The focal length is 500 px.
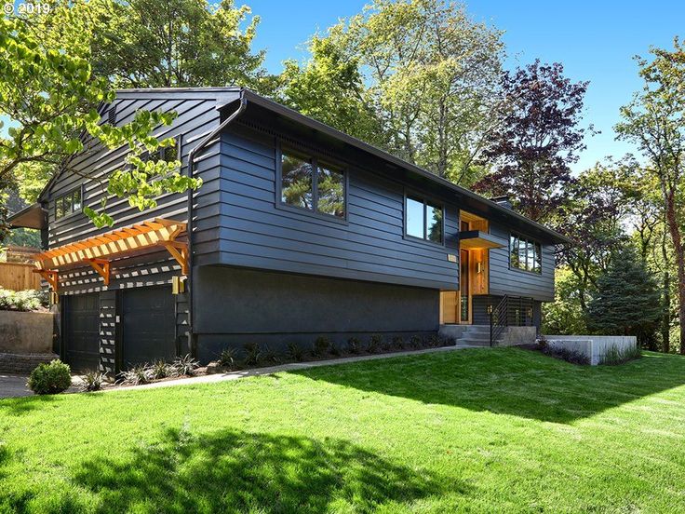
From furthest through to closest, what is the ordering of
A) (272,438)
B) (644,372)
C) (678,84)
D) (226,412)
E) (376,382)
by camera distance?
(678,84)
(644,372)
(376,382)
(226,412)
(272,438)

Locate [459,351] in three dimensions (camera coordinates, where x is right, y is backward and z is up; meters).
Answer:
(2.86, -12.15, -2.31)

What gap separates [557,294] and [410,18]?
718 inches

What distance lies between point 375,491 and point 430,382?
4.94 meters

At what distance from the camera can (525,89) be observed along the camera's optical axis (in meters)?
25.5

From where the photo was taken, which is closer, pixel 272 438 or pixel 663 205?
pixel 272 438

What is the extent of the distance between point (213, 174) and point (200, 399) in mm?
4448

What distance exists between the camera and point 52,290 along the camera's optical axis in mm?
14625

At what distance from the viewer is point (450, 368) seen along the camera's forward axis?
10.0m

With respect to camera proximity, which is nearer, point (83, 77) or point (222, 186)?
point (83, 77)

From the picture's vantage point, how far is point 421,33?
84.2 feet

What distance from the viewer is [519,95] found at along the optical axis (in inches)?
1009

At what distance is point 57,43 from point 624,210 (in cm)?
2901

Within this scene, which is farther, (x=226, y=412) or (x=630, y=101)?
(x=630, y=101)

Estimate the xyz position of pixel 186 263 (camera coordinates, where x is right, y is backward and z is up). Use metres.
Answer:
(-2.89, -9.20, -0.13)

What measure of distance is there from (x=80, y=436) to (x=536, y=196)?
25514mm

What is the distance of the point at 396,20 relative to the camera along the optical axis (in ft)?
83.7

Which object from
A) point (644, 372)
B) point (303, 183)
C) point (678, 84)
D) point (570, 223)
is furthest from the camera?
point (570, 223)

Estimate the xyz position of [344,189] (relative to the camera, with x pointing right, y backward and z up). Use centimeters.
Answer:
(5, -1148, 156)

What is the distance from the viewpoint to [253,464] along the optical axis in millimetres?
4078

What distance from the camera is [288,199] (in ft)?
33.2

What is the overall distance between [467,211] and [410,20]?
45.0ft

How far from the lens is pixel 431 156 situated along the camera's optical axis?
27688mm
